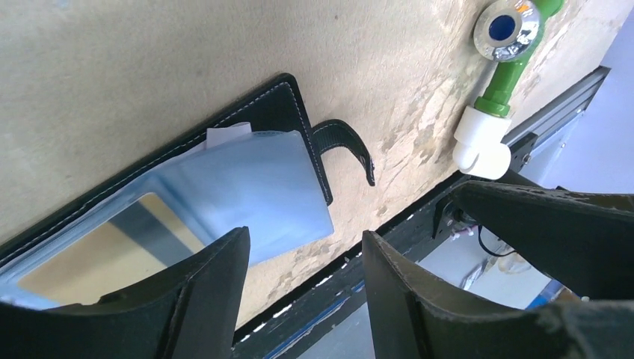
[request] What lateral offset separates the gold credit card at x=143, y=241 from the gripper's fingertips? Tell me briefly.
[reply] Something like 69 mm to the left.
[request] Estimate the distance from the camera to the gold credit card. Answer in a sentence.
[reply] I'd say 138 mm.
